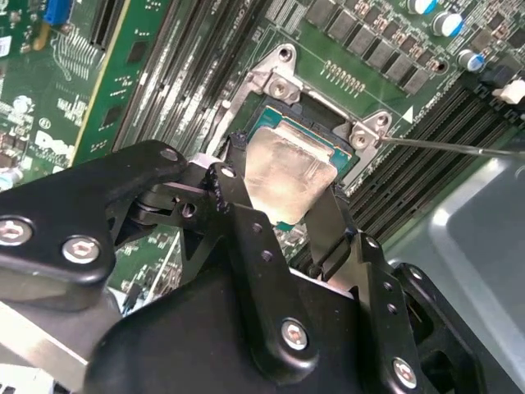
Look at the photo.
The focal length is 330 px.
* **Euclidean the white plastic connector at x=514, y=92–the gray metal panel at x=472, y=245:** 73 millimeters
